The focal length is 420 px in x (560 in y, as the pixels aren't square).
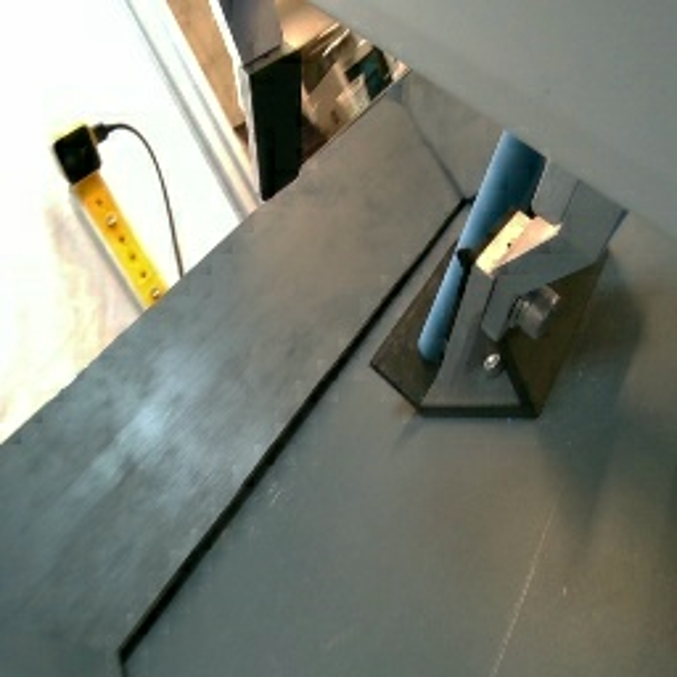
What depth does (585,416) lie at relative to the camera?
18.5 centimetres

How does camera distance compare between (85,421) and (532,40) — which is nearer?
(532,40)

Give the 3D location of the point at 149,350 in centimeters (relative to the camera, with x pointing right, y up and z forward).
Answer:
(-18.6, -0.7, 42.3)

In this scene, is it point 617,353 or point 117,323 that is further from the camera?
point 117,323

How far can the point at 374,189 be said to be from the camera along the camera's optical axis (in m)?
0.54

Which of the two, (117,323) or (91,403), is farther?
(117,323)

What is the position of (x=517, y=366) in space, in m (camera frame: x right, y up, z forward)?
(0.089, -0.009, 0.198)

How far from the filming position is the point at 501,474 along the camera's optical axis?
19.4 centimetres

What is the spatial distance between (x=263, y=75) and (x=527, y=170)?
0.379 ft

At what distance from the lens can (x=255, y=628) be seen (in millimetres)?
232

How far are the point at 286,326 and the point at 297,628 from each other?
25.5 cm

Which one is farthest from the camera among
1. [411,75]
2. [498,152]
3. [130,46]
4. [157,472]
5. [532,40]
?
[411,75]

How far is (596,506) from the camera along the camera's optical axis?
0.504ft

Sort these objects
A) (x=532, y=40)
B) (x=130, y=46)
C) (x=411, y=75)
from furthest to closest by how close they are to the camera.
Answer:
(x=411, y=75) → (x=130, y=46) → (x=532, y=40)

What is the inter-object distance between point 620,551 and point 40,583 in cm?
37.8

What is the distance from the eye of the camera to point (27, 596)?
1.024ft

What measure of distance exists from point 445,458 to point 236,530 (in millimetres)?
181

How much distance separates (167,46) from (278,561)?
524mm

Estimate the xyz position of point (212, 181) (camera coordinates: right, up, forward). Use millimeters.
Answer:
(-169, 173, 594)

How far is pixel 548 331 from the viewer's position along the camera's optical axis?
0.705ft

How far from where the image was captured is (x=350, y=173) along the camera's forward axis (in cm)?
56.2

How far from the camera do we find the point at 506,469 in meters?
0.19

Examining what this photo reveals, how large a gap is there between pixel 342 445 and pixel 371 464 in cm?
4.5
